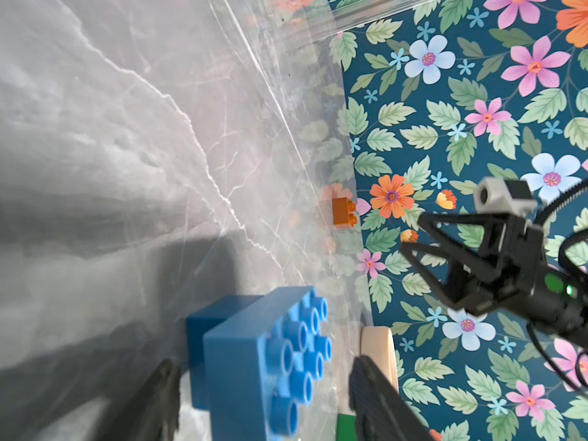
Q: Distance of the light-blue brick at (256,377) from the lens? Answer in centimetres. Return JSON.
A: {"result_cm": 8.2}
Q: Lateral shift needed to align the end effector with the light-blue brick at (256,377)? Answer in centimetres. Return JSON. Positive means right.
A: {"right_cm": -0.4}
